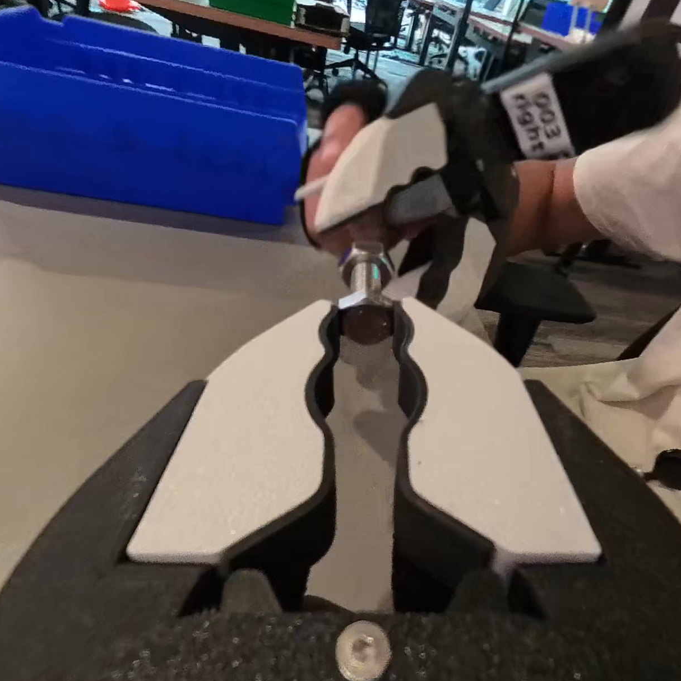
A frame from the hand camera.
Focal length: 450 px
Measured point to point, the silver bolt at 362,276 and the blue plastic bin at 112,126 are 33.3 cm apart.
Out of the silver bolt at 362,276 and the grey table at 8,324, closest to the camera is the silver bolt.
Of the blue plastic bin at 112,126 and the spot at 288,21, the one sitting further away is the spot at 288,21.
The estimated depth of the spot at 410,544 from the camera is 7.5 cm.
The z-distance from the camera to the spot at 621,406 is 40.2 cm.
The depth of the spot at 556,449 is 7.6 cm.
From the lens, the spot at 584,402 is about 41.4 cm away.
